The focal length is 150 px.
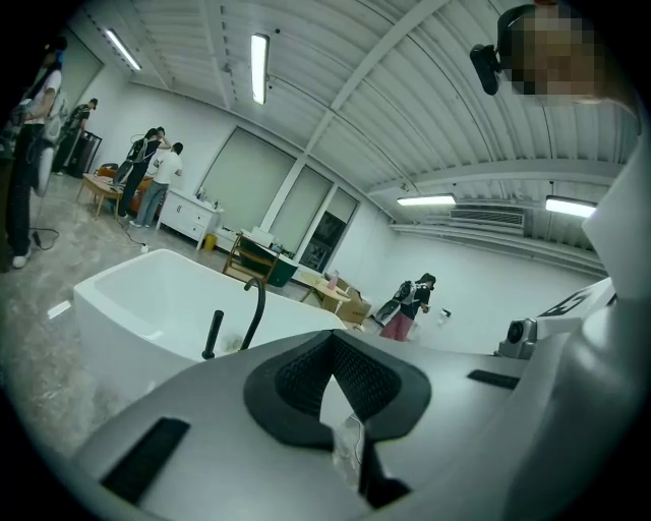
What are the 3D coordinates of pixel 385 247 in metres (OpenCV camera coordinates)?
(1.653, -0.303, 4.218)

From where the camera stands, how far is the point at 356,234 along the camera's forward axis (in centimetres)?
380.2

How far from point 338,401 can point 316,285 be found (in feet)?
3.11

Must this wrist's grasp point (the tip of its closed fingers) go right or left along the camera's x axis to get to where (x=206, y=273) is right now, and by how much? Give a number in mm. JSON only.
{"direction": "left", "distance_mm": 824}

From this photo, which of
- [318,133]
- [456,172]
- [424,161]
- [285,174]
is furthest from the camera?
[285,174]

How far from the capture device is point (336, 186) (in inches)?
135.28

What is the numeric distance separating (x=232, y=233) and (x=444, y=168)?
382.2cm

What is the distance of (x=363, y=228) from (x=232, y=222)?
306.4 cm

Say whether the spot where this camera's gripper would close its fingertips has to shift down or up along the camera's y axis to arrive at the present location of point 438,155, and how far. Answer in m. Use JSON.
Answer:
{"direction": "up", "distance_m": 1.423}

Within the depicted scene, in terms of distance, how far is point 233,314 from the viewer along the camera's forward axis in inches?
37.65

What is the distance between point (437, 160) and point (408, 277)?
8.387 ft

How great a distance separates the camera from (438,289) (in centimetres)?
267.0

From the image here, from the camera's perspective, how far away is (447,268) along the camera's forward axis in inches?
105.15

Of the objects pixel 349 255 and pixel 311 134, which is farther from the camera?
pixel 349 255

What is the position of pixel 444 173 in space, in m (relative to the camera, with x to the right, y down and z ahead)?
(1.640, -1.193, 1.686)

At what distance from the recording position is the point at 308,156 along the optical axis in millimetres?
3048

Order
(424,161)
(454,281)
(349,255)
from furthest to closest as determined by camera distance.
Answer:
(349,255) → (454,281) → (424,161)

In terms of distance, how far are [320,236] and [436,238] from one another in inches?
106.83

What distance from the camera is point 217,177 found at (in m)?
2.50

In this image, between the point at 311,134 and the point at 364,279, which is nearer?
the point at 311,134

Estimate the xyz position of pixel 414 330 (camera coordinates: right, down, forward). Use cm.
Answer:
(174.7, 143.8, 266.8)

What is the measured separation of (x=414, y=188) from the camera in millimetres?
2246

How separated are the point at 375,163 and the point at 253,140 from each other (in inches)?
99.57

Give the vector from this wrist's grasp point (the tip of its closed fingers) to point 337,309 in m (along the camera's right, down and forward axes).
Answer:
(0.173, 0.862, 2.534)

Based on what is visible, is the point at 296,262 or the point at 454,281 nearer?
the point at 454,281

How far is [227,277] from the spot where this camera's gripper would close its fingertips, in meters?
1.11

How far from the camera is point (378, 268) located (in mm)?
4279
